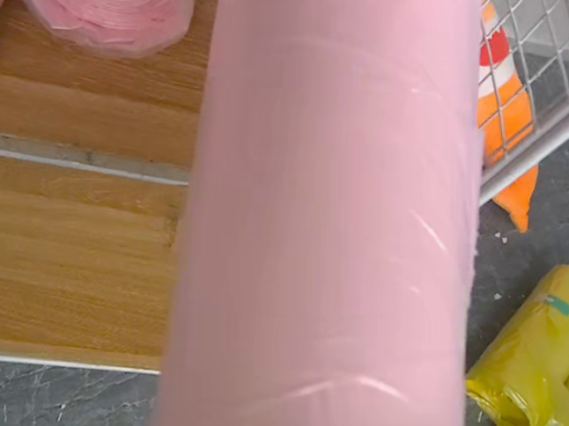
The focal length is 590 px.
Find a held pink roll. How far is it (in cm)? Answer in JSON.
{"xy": [323, 232], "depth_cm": 7.3}
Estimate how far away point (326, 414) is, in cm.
6.7
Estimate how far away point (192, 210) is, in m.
0.083
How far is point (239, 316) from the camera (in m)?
0.071
